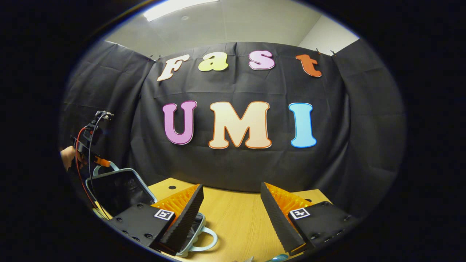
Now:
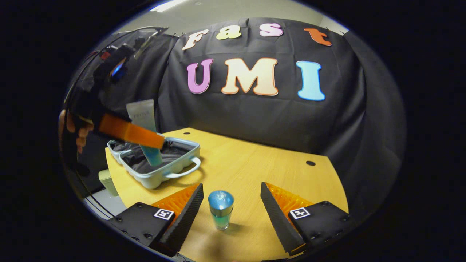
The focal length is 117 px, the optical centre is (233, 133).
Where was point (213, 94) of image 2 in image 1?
[199, 147]
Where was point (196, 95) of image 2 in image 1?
[176, 145]
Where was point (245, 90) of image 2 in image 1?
[236, 144]
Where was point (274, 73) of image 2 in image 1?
[267, 121]
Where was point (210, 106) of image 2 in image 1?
[196, 159]
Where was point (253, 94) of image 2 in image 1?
[245, 148]
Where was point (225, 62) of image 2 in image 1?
[211, 106]
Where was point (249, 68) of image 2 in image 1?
[239, 116]
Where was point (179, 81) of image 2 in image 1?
[154, 124]
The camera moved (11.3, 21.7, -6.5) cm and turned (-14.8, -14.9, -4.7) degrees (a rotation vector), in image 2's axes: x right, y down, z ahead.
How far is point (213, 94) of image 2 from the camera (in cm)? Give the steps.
In image 1: (199, 147)
Lens distortion: too large to triangulate
Depth by eye: about 80.7 cm
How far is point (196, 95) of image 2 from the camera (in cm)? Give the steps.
In image 1: (176, 145)
Lens distortion: too large to triangulate
Depth by eye: about 87.2 cm
